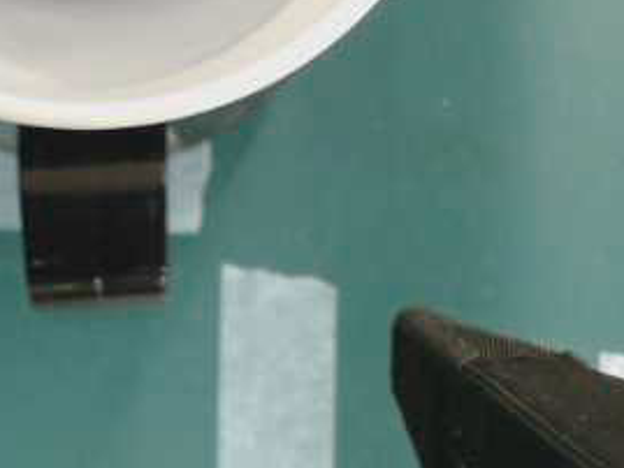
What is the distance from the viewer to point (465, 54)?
0.236 m

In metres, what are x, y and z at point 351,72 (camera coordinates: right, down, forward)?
(0.006, -0.025, 0.234)

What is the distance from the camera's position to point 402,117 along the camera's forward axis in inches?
9.20

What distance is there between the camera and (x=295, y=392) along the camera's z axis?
0.228 meters

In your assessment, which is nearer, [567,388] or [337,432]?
[567,388]

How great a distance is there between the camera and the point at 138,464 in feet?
0.736

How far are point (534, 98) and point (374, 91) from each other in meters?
0.025

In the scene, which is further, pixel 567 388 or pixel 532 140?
pixel 532 140

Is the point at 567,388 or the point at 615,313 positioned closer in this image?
the point at 567,388

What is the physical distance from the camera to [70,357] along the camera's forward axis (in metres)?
0.225

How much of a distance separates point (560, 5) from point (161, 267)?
0.099m

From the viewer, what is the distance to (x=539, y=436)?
10.9 cm

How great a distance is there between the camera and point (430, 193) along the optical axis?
0.764ft

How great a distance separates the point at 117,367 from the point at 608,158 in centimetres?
8.3

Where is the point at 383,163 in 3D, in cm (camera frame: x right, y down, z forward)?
(1.1, -1.1, 23.3)

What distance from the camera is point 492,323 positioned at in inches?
9.12

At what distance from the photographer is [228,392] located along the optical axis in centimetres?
22.7

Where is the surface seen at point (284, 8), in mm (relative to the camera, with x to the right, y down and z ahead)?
(-3, -26, 170)

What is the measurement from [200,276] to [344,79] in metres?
0.038

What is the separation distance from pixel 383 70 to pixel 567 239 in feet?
0.127

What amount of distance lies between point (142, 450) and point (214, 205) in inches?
1.56
